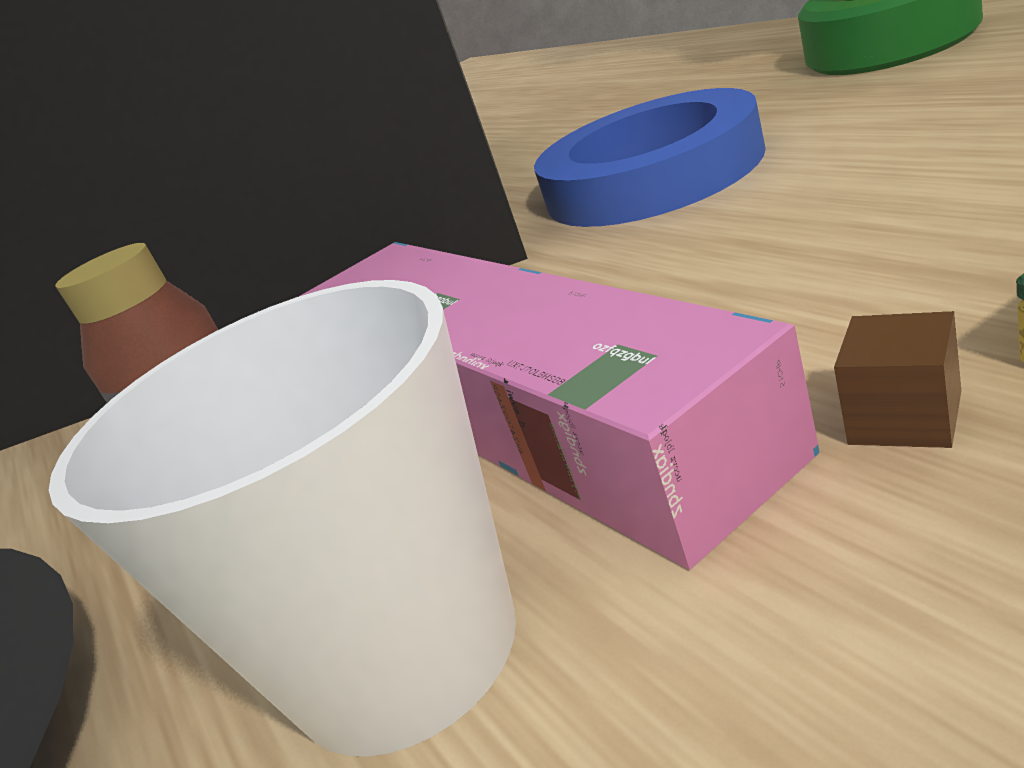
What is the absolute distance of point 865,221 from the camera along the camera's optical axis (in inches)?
12.34

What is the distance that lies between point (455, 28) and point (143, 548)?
11.564 feet

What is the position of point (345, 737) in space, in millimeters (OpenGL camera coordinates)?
(-35, -74, -176)

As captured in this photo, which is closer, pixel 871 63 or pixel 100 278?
pixel 100 278

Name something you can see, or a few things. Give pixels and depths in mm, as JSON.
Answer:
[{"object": "cube", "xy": [900, 380], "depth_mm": 196}, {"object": "box", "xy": [619, 395], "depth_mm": 194}]

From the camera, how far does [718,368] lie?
0.621 ft

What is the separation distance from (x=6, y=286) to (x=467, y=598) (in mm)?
312

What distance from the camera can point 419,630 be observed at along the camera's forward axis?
0.164m

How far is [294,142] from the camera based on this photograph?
36.2cm

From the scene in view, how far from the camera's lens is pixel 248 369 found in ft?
0.665

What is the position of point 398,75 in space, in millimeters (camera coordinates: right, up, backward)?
(-47, 129, -353)

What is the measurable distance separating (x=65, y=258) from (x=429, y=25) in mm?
190

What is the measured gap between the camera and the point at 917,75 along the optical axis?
0.431 meters

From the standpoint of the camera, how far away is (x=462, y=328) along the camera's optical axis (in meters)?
0.255

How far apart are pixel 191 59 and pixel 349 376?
209 mm

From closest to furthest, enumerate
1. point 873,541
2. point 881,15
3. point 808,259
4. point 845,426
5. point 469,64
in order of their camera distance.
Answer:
point 873,541, point 845,426, point 808,259, point 881,15, point 469,64

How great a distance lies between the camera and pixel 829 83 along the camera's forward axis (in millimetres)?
468

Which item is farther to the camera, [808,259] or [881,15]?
[881,15]
